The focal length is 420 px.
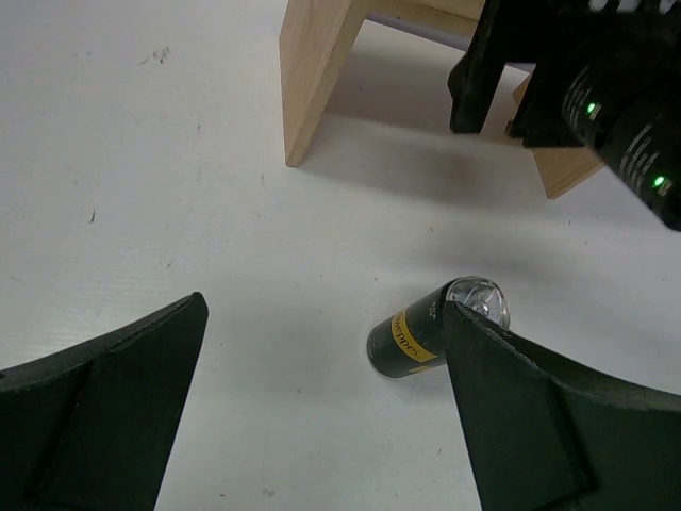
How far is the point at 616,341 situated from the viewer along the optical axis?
0.53 metres

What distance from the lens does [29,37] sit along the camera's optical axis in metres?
0.42

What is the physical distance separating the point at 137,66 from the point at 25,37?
0.342 feet

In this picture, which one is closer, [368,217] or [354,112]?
[368,217]

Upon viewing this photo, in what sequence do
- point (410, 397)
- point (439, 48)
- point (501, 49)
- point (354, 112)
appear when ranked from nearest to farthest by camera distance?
point (501, 49), point (410, 397), point (354, 112), point (439, 48)

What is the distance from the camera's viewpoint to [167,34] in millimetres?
478

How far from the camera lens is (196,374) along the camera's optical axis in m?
0.35

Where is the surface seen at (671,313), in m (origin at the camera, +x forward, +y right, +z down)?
(0.591, 0.478, 0.079)

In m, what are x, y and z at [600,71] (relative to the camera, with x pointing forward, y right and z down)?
(0.214, 0.136, -0.097)

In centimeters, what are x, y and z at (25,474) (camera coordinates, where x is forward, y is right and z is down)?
(6.7, -5.1, 3.5)

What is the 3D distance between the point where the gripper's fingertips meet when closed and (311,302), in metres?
0.26

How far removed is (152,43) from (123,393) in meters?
0.49

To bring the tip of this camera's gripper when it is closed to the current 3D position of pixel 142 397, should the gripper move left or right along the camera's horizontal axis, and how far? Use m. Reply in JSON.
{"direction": "left", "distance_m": 0.044}

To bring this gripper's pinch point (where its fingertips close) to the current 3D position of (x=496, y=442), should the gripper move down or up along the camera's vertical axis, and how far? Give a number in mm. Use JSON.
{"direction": "down", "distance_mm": 27}

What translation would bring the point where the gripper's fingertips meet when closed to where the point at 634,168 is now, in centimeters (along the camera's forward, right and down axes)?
(4.2, 14.3, -5.9)

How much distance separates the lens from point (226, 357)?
36.4 cm

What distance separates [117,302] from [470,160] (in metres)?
0.46

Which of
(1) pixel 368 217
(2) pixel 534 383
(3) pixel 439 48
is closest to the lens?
(2) pixel 534 383

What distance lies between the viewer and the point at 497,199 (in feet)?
1.83

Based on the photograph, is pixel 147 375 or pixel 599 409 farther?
pixel 147 375

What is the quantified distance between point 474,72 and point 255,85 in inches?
12.36

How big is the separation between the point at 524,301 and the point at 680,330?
0.899ft

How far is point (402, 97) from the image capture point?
0.57 meters

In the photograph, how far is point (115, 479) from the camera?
0.09 meters

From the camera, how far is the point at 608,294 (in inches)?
22.11

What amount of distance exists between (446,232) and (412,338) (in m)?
0.21

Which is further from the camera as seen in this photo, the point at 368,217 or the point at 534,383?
the point at 368,217
